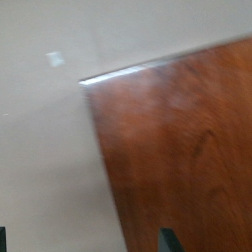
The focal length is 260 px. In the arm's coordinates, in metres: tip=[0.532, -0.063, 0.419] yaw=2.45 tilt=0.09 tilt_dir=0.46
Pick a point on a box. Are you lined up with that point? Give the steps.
Box: pixel (197, 160)
Where the gripper would land: (101, 131)
Offset right in the picture ~ 0.144 m
Offset up in the picture ~ -0.013 m
Picture right, in the arm's axes = (cos(yaw), sin(yaw)) = (cos(2.45), sin(2.45)) = (-0.770, 0.638)
Picture up, in the arm's axes = (-sin(yaw), cos(yaw)) = (-0.638, -0.770)
Move = offset right * picture right + offset up * picture up = 0.144 * (-0.770, 0.638) + (-0.013) * (-0.638, -0.770) = (-0.103, 0.102) m
Goal = tip + move = (0.532, -0.063) + (-0.103, 0.102) = (0.429, 0.039) m
Length of the move = sqrt((-0.103)**2 + 0.102**2) = 0.145 m
Lined up (within 0.02 m)? 0.145 >= 0.02, so no
